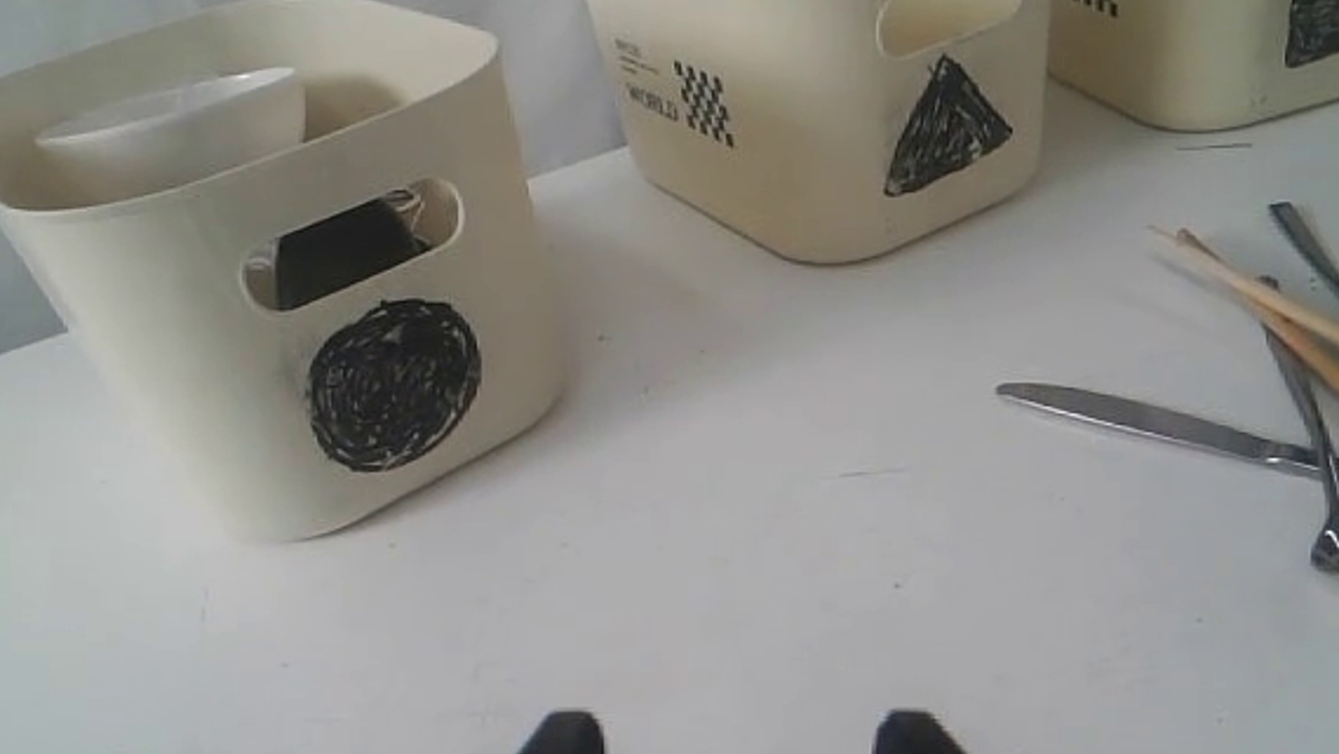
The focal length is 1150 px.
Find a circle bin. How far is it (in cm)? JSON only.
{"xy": [283, 362], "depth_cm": 38.6}
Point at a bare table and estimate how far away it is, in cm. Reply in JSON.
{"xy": [750, 541], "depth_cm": 39.7}
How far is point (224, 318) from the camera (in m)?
0.369
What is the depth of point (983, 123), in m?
0.536
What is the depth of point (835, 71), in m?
0.485
